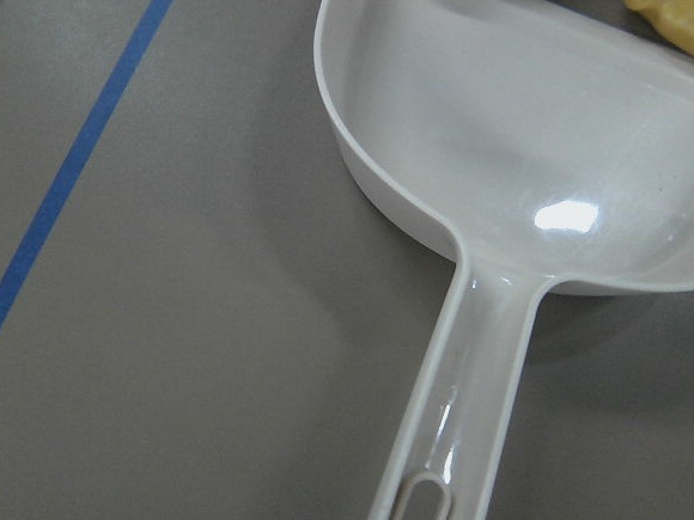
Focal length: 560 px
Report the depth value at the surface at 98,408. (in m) approx. 0.242 m
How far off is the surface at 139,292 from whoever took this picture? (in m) approx. 0.254 m
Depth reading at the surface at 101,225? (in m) approx. 0.261 m
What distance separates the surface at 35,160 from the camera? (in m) approx. 0.267 m
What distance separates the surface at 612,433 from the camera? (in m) approx. 0.246 m
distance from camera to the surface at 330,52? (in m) approx. 0.256 m
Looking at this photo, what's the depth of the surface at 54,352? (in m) approx. 0.247 m
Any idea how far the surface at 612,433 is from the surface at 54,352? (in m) approx. 0.251 m
